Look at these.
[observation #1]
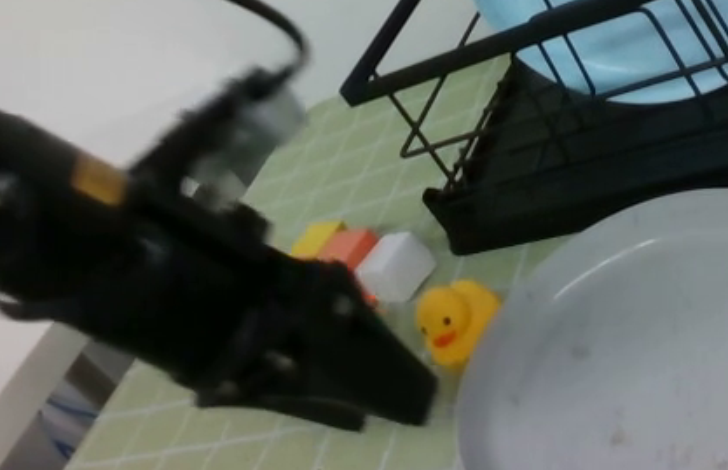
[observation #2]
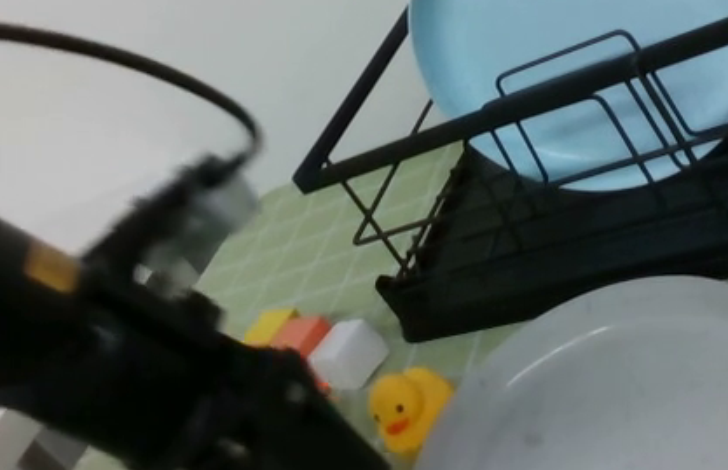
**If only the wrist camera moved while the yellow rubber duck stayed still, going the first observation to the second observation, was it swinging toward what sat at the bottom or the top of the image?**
The top.

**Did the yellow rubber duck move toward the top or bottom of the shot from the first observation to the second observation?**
Bottom.

